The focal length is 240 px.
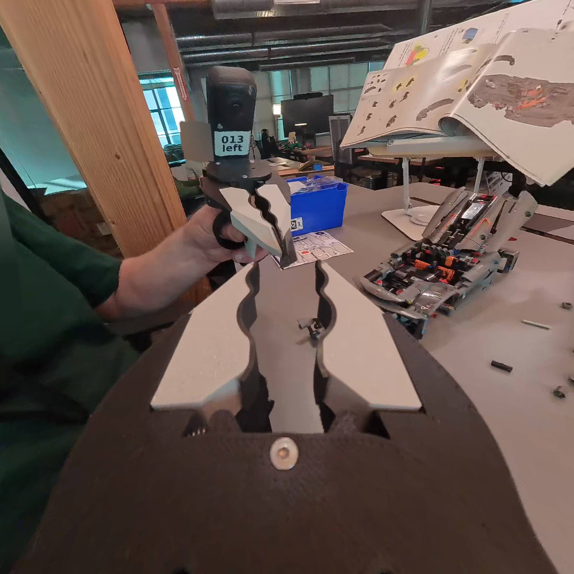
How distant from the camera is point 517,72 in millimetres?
401

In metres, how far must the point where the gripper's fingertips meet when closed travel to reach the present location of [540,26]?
0.69

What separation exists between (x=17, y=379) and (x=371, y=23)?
22.404 ft

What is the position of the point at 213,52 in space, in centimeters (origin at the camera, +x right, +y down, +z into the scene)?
(-147.8, -471.6, 484.8)

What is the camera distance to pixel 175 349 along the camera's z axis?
0.254 ft

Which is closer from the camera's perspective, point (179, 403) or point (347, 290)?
point (179, 403)

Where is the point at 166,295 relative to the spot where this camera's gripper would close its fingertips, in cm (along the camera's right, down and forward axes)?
(-20.7, 2.9, 25.8)

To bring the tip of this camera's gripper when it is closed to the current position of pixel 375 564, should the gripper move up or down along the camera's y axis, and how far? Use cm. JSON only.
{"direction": "down", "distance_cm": 5.8}

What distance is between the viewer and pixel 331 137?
5.978 ft

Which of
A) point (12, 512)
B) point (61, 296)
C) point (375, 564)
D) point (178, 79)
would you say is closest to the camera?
point (375, 564)

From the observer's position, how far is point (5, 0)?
1.421ft

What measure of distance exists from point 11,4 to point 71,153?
0.776ft

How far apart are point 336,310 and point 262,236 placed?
0.432 feet

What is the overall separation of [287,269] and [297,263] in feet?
0.09

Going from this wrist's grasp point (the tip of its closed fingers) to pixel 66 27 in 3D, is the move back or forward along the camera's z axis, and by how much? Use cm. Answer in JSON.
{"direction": "forward", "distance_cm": 31.3}

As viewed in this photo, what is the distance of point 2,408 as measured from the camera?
19.9 centimetres

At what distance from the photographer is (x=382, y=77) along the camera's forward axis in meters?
0.59

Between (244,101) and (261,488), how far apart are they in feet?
0.94

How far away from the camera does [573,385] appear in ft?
0.73

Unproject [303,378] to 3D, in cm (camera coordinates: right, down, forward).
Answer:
(1.9, 10.1, 26.4)

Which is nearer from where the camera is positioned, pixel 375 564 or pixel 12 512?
pixel 375 564

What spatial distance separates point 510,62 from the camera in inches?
16.01

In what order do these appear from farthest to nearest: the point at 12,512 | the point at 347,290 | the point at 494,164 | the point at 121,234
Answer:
the point at 494,164 > the point at 121,234 > the point at 12,512 > the point at 347,290

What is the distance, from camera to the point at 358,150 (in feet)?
11.86

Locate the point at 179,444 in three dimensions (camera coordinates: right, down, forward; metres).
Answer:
(-0.022, 0.033, 0.050)

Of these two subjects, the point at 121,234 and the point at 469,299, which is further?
the point at 121,234

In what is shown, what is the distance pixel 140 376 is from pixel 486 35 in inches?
31.53
